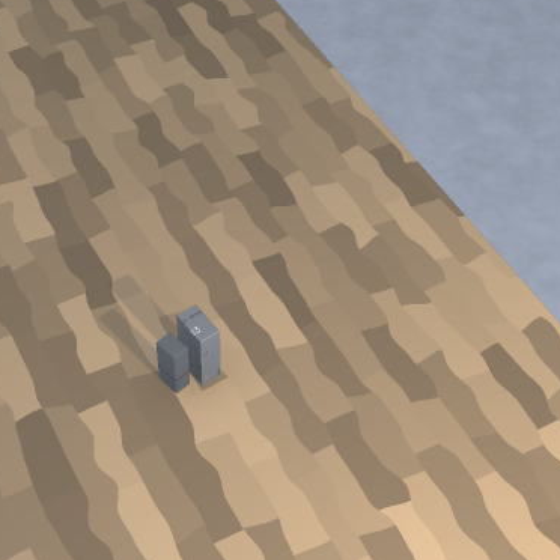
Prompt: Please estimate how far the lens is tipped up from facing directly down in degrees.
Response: 40

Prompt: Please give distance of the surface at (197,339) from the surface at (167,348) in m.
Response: 0.026

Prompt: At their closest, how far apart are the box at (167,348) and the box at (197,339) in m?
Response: 0.007

